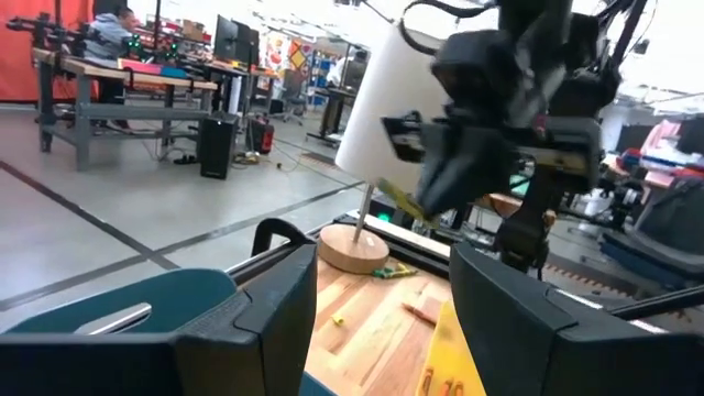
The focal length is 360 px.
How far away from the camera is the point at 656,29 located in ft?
13.273

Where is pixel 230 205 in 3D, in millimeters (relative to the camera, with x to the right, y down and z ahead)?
(-1065, 36, 3063)

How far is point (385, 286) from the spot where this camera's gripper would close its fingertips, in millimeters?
546

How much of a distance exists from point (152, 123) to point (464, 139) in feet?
13.902

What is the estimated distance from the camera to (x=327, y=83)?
5.875m

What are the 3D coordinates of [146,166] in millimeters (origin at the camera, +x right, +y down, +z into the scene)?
(-2028, -336, 3461)

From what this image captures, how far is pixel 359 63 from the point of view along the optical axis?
18.866 ft

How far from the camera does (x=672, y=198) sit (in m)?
2.521

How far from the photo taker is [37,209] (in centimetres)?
225.7

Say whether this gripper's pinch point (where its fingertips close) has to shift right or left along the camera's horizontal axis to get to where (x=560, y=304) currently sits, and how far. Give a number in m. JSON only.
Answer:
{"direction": "right", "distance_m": 0.029}

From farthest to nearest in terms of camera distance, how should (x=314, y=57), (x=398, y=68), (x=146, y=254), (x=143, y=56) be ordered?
(x=314, y=57) → (x=143, y=56) → (x=146, y=254) → (x=398, y=68)

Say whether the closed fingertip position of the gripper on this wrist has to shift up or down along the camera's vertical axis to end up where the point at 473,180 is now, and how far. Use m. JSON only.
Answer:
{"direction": "up", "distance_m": 0.034}

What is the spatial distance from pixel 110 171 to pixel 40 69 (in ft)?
3.386

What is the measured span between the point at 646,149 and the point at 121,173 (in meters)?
5.004

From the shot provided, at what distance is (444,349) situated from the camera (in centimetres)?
50.4

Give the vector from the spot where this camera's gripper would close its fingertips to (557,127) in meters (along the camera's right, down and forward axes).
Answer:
(0.127, -0.069, 0.129)

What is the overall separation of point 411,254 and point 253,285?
2.314ft

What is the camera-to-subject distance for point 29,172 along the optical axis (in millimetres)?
2708

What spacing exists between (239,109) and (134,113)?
1.368 m

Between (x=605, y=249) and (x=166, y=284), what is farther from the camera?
(x=605, y=249)

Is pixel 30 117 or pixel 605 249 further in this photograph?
pixel 30 117

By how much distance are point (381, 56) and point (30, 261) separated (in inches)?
84.70

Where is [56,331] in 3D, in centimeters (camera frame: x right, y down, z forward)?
(-21.7, 9.5, 25.7)

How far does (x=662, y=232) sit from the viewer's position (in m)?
2.497

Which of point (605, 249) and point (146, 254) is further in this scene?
point (605, 249)

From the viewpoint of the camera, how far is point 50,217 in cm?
221.1

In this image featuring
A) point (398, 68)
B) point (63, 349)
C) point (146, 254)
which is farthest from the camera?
point (146, 254)
